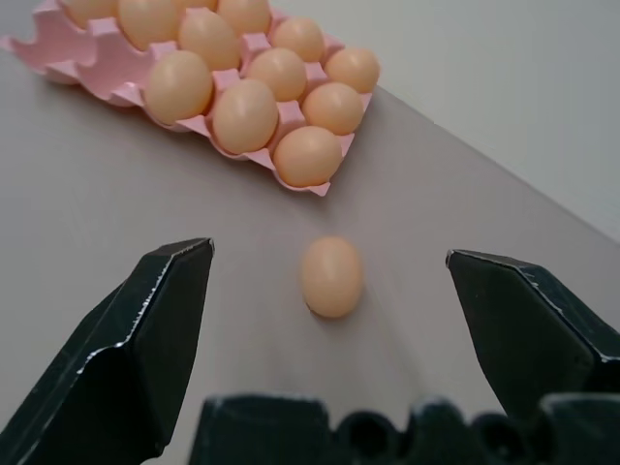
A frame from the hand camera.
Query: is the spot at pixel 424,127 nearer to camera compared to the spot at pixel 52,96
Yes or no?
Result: no
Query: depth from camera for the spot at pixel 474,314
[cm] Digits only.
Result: 9.0
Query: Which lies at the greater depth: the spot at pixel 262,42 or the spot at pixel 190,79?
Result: spot at pixel 262,42
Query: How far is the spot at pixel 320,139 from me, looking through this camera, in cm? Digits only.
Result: 24.3
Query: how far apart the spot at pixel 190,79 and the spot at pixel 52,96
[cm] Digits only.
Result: 10.7
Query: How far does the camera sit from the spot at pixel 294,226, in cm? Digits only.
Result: 26.0
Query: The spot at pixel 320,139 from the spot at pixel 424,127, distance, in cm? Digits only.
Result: 13.7
